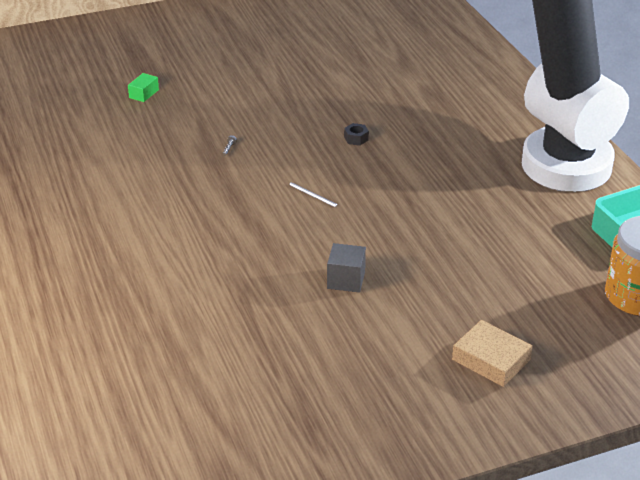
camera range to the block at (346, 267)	1.51 metres.
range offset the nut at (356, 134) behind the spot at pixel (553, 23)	0.24 metres.
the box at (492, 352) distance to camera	1.41 metres.
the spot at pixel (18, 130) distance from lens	1.83 metres.
